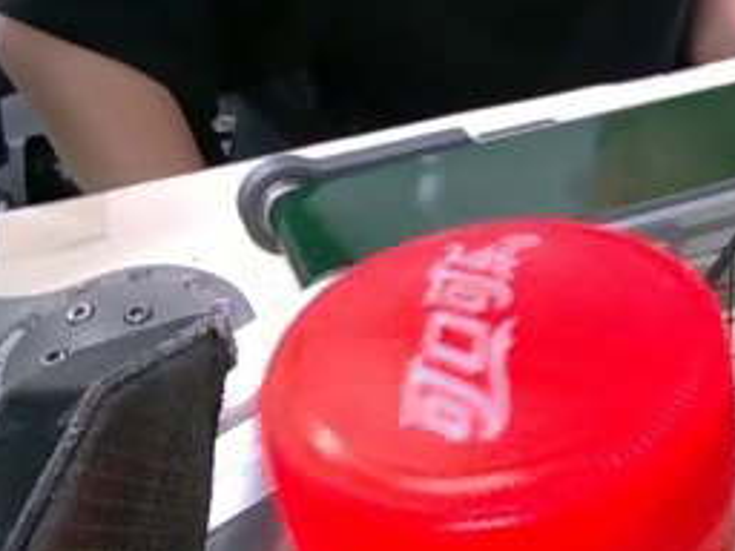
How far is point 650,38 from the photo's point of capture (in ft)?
2.866

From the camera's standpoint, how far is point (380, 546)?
0.208ft

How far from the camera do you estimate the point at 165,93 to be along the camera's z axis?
0.761 meters

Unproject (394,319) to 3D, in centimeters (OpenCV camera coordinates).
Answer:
(0.2, 0.3, 6.9)

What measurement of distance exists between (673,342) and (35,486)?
0.126 feet

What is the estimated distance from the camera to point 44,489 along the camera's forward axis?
70 millimetres

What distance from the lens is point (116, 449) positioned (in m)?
0.077

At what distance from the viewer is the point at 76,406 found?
0.249 feet

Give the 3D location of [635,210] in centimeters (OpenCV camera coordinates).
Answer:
(9.5, -2.3, 39.5)

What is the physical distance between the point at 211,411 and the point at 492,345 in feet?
0.123

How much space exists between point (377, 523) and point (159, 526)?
26 mm

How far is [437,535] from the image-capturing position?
2.38 inches

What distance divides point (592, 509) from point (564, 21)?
0.807m

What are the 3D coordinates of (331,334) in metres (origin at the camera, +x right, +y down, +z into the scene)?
(-0.002, 0.004, 0.071)

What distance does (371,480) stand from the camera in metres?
0.062

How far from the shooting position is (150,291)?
0.864ft
